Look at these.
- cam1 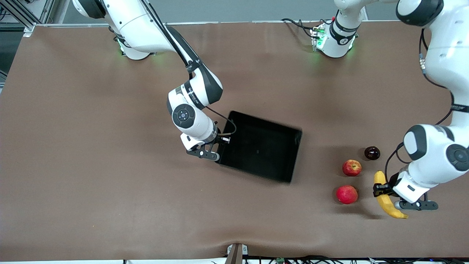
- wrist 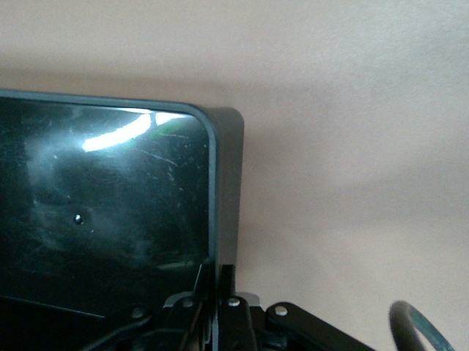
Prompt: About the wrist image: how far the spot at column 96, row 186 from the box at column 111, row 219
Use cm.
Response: It comes to 3.0 centimetres.

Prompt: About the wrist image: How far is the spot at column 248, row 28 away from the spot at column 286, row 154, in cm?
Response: That's roughly 9.4 centimetres.

